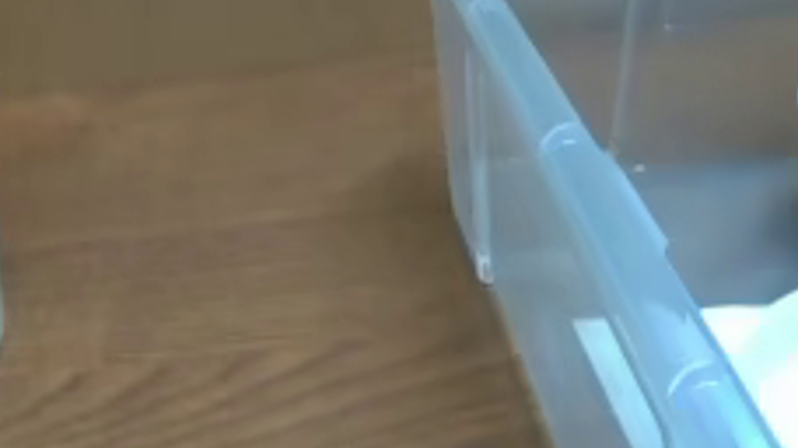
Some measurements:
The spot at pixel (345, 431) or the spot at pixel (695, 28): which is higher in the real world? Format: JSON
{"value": "spot at pixel (695, 28)"}
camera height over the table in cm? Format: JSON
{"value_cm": 24.4}
